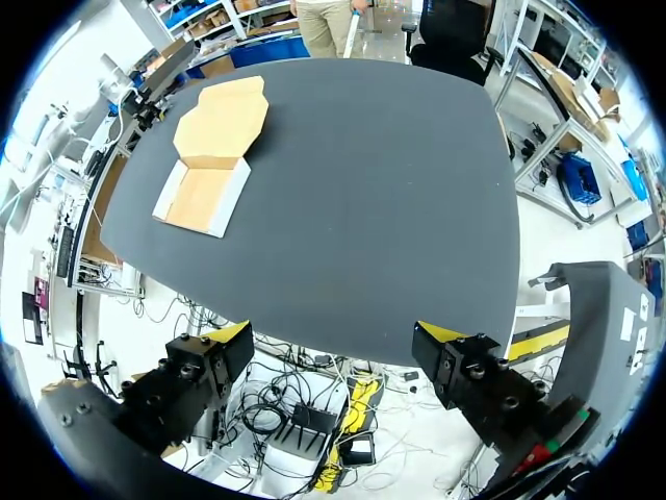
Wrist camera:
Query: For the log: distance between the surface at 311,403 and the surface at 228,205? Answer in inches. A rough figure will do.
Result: 37 inches
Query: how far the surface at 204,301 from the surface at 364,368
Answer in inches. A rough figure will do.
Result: 33 inches
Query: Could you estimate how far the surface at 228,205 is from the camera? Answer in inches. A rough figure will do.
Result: 13 inches
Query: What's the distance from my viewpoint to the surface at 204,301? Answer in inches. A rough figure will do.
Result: 13 inches
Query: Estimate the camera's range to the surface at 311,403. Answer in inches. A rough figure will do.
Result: 33 inches
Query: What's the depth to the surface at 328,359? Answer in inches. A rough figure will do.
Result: 37 inches
